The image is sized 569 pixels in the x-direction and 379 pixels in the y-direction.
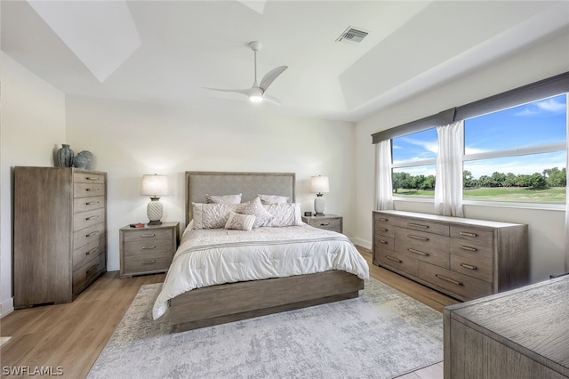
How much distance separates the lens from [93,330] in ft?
6.98

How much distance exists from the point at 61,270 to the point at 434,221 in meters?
4.31

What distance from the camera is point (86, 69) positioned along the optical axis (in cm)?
273

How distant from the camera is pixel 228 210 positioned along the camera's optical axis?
3.45 metres

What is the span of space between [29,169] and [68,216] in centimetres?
61

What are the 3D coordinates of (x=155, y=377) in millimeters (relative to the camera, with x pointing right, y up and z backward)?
(-880, -1279, -1600)

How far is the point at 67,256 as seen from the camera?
8.61ft

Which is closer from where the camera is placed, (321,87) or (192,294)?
(192,294)

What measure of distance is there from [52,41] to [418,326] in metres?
4.31

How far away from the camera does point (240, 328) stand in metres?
2.15

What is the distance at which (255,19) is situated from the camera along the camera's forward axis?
8.31 feet

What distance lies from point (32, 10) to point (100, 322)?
270 cm

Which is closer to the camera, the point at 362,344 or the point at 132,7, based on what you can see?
the point at 362,344

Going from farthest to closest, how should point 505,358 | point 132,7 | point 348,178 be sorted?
point 348,178 > point 132,7 > point 505,358

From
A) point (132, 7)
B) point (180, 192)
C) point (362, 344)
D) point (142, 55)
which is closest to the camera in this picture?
point (362, 344)

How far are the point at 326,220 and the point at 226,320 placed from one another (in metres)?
2.58

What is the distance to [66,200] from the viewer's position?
2.64 m

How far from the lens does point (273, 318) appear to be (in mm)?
2305

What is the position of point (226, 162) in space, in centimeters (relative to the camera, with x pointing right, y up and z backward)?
(-105, 49, -423)

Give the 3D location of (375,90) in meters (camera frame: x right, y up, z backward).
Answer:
(1.39, 1.51, -3.58)

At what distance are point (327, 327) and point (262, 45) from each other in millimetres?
3287

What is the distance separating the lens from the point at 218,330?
6.99ft
